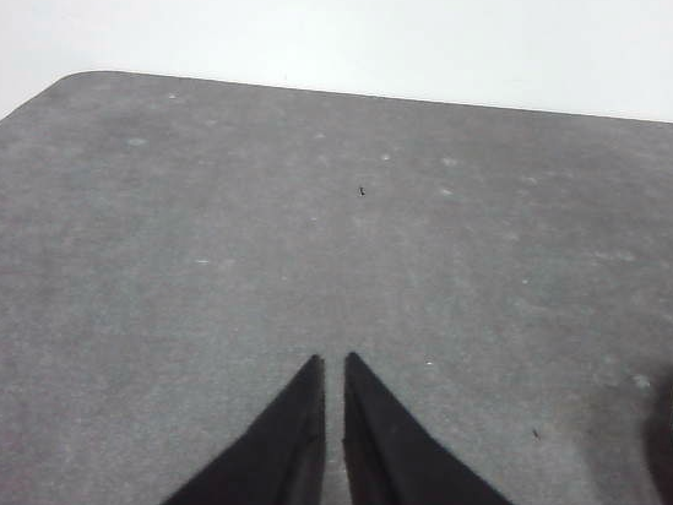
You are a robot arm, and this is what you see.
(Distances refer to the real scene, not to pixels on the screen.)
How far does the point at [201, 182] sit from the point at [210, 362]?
Approximately 0.213 m

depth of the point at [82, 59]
Approximately 0.678 m

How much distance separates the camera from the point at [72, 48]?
Approximately 0.671 m

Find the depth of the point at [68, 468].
Approximately 0.236 m

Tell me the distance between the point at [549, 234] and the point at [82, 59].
Approximately 0.578 m

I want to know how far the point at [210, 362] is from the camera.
Approximately 0.295 m

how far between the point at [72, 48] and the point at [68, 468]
Approximately 0.589 m

